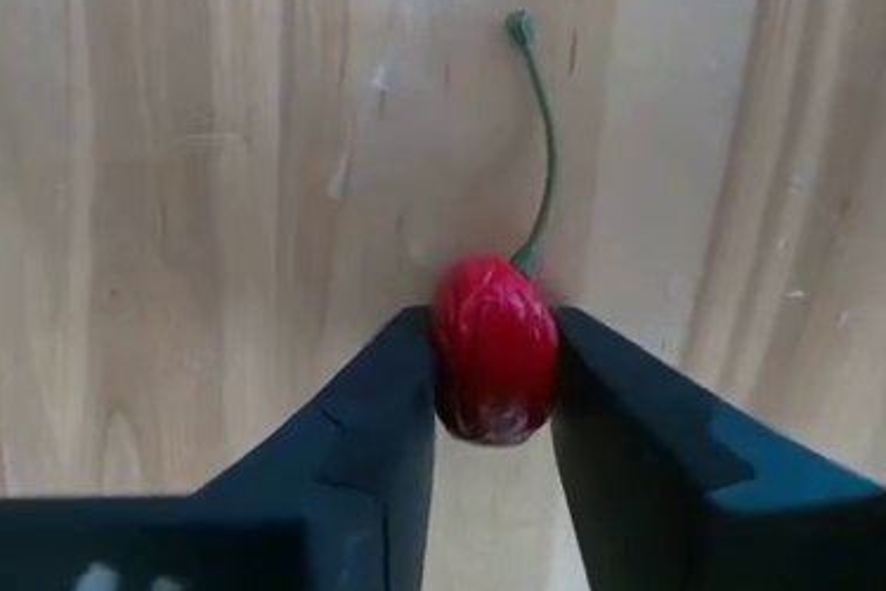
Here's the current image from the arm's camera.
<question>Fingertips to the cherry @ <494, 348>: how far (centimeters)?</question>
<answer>1.5 cm</answer>
